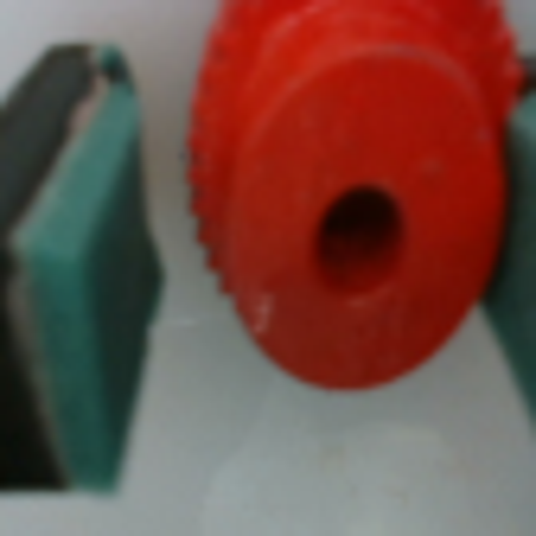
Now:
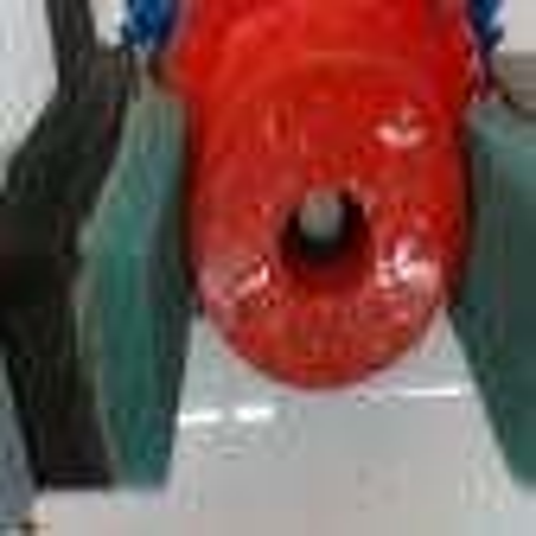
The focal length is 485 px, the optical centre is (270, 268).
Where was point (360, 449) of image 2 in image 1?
out of view
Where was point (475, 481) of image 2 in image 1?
out of view
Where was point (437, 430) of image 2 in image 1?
out of view
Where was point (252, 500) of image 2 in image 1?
out of view
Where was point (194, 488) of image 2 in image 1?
out of view
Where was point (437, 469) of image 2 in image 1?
out of view
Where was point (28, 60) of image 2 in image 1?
out of view
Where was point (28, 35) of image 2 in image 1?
out of view
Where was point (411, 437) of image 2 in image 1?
out of view
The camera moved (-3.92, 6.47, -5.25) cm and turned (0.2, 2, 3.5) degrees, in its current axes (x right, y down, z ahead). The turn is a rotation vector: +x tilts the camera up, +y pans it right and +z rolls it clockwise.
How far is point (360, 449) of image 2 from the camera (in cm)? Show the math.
In image 1: out of view, so can't triangulate
Depth ≈ 32.5 cm
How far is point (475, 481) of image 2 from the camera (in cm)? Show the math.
In image 1: out of view, so can't triangulate
Depth ≈ 34.4 cm
